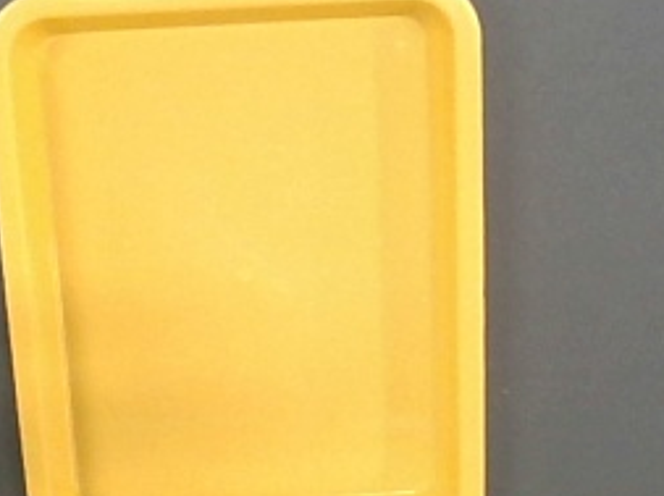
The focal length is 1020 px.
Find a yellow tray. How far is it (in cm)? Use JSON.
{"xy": [240, 164], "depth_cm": 57.9}
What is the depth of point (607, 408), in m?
0.605
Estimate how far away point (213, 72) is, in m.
0.569
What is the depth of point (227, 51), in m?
0.567
